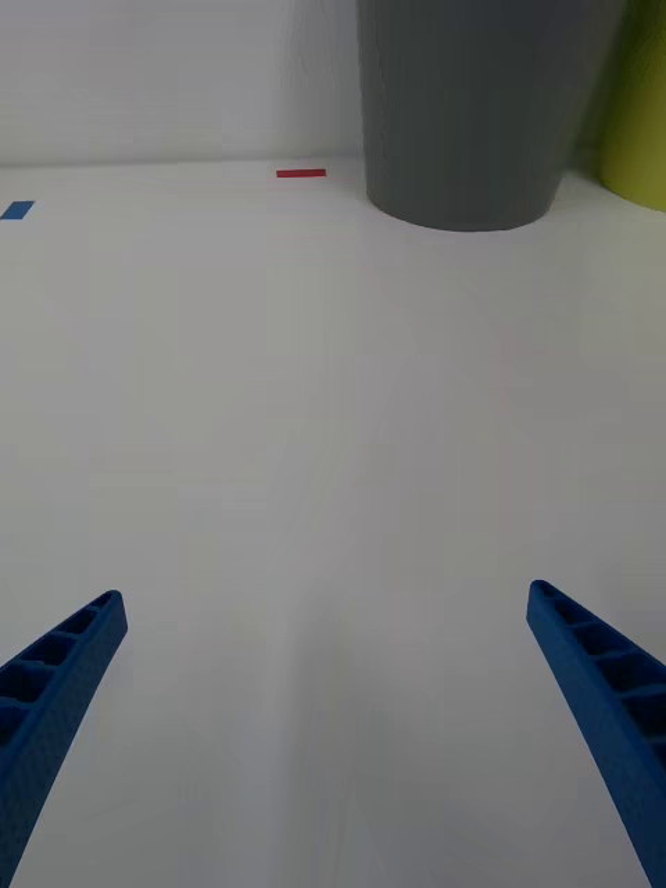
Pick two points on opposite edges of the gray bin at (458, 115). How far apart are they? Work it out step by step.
Real span: about 15.3 cm
Opposite edges: (364, 115), (580, 115)
Span in pixels = 580 - 364 = 216 px
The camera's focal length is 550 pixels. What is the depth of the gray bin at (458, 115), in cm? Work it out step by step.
Depth = focal length * real span / span in pixels = 550 * 15.3 / 216 = 39.0 cm
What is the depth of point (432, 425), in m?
0.265
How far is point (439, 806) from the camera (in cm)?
15.4
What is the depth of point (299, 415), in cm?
27.1
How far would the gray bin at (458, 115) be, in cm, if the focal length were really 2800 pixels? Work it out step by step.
Depth = focal length * real span / span in pixels = 2800 * 15.3 / 216 = 198.3 cm
